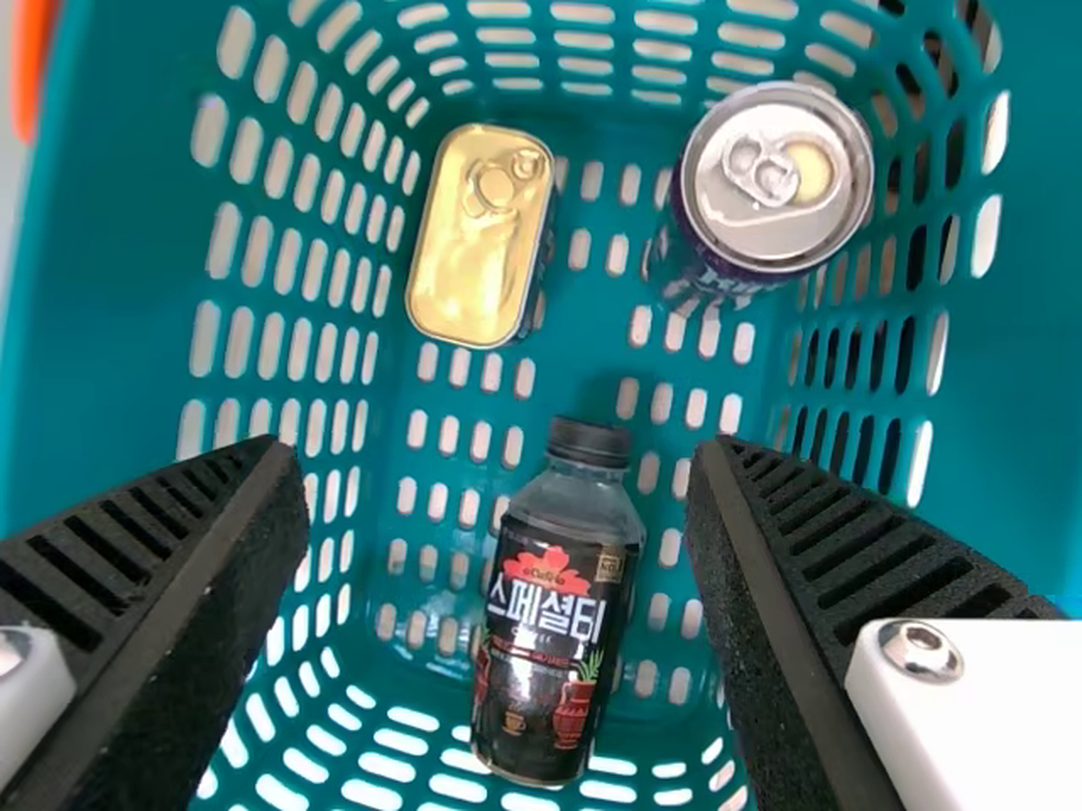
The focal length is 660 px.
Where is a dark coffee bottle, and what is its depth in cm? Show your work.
Location: (563, 617)
Edges: (486, 586), (627, 618)
Apparent size = √((627 - 486)² + (618 - 586)²) = 145 px
Actual size ≈ 6.5 cm
Depth = focal length × actual size / apparent size = 660 × 6.5 / 145 = 29.6 cm
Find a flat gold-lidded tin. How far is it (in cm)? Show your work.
Location: (480, 237)
Edges: (454, 344), (505, 129)
Apparent size = √((505 - 454)² + (344 - 129)²) = 221 px
Actual size ≈ 10.2 cm
Depth = focal length × actual size / apparent size = 660 × 10.2 / 221 = 30.5 cm
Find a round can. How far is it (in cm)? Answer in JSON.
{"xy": [773, 178], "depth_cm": 19.0}
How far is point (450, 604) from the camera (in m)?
0.363
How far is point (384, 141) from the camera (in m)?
0.306
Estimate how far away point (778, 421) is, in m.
0.313
